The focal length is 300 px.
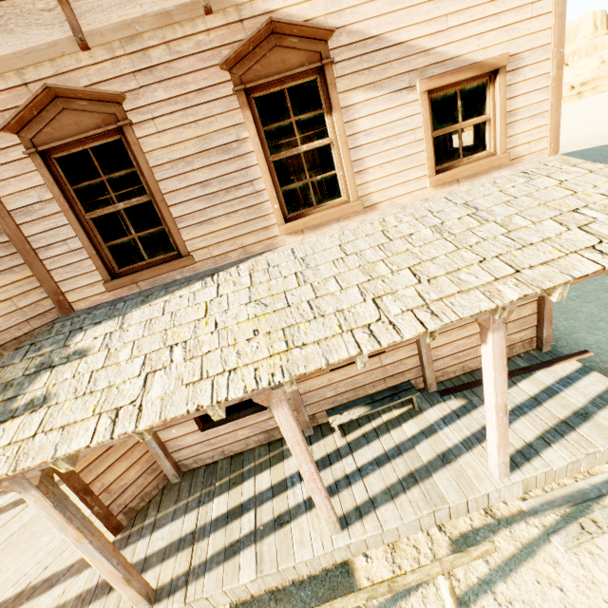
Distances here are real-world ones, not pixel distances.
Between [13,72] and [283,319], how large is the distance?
13.1 feet

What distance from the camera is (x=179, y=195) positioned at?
402 cm

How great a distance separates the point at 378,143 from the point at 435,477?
4.80 meters

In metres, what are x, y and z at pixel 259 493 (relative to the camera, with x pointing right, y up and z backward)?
(-0.72, -3.09, -4.95)

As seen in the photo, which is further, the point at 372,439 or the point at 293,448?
the point at 372,439

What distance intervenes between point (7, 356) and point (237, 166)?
3.80m

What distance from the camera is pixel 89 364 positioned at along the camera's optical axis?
3.38 metres

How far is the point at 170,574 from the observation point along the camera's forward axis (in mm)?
4246

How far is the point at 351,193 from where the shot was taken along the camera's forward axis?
14.3 feet

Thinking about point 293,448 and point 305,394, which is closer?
point 293,448

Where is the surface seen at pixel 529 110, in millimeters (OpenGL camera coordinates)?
(3227, 2765, -4348)

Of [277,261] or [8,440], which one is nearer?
[8,440]

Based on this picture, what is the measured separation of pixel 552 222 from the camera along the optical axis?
11.2 ft

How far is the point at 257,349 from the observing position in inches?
117

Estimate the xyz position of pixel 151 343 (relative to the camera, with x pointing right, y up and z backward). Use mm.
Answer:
(-1711, -443, -3412)

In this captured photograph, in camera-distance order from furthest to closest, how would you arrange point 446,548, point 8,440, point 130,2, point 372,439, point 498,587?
point 372,439 → point 446,548 → point 498,587 → point 130,2 → point 8,440

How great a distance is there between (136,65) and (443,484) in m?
6.58

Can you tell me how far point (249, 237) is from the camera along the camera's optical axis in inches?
172

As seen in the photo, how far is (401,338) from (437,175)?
2.99 metres

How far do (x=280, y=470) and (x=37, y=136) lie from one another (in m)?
5.77

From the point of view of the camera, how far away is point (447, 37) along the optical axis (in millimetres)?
3852

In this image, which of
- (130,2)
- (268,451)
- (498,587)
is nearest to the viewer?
(130,2)

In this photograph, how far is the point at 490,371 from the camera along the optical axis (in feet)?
11.4
